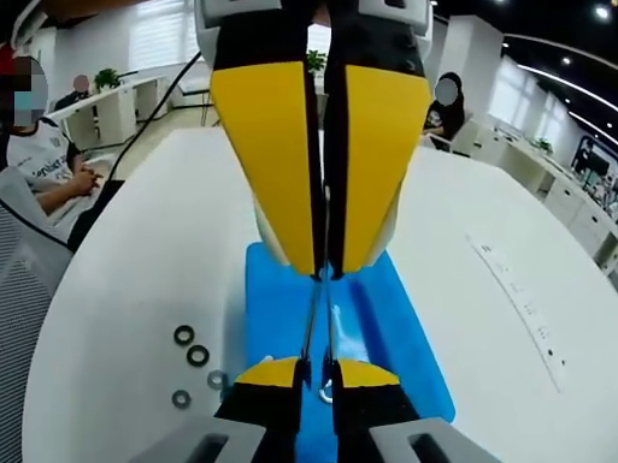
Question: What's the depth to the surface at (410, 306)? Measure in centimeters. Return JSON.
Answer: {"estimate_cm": 17}

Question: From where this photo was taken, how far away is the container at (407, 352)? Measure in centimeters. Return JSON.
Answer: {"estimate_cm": 16}

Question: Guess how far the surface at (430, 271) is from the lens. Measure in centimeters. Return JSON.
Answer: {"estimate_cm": 28}

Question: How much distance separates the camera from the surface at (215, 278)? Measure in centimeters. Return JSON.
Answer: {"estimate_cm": 24}

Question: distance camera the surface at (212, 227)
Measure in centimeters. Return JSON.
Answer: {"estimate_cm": 30}

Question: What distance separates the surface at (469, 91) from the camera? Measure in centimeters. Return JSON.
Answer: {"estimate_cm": 313}

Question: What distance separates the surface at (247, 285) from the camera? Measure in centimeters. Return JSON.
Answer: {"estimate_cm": 18}

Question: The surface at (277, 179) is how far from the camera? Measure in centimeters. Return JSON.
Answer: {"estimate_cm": 5}

